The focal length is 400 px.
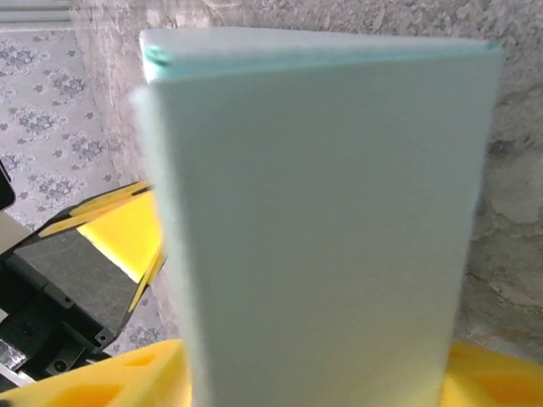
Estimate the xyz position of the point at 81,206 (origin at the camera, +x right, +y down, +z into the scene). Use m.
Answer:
(-0.103, 0.002, 0.220)

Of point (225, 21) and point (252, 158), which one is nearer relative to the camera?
point (252, 158)

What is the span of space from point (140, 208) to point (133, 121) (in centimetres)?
28.1

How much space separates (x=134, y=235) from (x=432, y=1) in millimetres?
147

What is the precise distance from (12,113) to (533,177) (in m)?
0.77

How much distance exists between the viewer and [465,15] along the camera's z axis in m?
0.08

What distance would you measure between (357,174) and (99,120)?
74.4 centimetres

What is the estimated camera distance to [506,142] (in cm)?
8.3

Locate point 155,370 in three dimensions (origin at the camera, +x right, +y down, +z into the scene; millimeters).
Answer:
(-22, 32, 76)

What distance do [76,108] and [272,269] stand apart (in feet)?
2.46

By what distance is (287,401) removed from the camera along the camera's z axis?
0.07 m

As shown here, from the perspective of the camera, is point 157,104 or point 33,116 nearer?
point 157,104

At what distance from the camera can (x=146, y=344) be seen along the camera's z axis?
2.241 feet

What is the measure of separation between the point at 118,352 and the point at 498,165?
2.311 feet

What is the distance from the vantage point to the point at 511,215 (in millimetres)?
86

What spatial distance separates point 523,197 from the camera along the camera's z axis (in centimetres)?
8.2

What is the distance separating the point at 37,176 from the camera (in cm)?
66.5

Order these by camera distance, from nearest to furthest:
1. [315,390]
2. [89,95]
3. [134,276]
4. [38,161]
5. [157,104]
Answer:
1. [157,104]
2. [315,390]
3. [134,276]
4. [38,161]
5. [89,95]

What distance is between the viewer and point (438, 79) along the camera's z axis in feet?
0.17

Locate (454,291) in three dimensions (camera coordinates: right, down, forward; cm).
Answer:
(3.3, 1.6, 7.0)

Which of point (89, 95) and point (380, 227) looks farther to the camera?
point (89, 95)

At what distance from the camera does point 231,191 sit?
5.0 cm

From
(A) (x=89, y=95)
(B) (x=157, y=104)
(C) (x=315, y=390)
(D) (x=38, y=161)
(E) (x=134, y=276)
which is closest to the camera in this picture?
(B) (x=157, y=104)
